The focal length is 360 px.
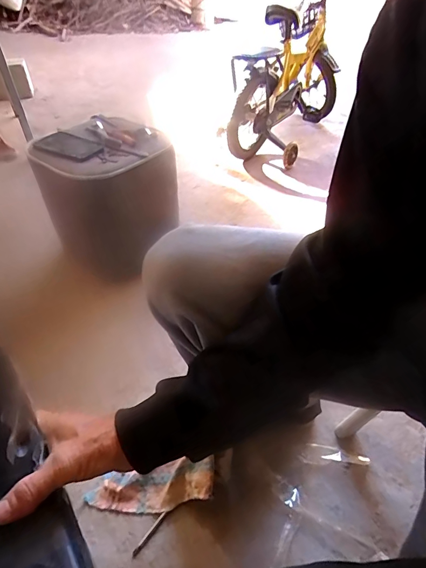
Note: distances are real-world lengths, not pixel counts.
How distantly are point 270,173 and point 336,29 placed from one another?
2.202ft

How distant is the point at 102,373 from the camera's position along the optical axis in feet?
2.50

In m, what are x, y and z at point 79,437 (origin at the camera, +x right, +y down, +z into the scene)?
(-0.120, 0.139, 0.324)

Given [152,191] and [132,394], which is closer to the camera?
[132,394]

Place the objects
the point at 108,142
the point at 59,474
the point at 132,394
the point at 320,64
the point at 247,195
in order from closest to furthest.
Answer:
the point at 59,474, the point at 132,394, the point at 108,142, the point at 247,195, the point at 320,64

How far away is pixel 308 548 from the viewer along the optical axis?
54.1cm

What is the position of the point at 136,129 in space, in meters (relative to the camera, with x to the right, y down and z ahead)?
(-0.192, -0.385, 0.895)

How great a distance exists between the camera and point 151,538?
54.9cm

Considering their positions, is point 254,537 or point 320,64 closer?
point 254,537

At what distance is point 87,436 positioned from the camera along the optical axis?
323 millimetres

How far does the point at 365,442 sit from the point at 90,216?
2.416 feet

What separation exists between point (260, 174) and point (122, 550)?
1.26 m

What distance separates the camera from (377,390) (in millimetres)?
377

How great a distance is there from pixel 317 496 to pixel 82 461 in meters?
0.46

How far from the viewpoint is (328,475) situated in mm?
621

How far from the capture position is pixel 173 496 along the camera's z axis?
1.908ft

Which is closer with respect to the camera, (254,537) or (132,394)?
(254,537)

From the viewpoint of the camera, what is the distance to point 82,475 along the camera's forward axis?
31.0cm

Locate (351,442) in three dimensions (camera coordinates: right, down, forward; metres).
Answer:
(0.257, 0.296, 0.668)

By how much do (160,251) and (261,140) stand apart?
1.30 meters

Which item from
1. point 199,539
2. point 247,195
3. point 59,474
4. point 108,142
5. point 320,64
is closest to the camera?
point 59,474

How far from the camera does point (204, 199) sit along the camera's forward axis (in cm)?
128.7

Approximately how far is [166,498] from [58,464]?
0.34m
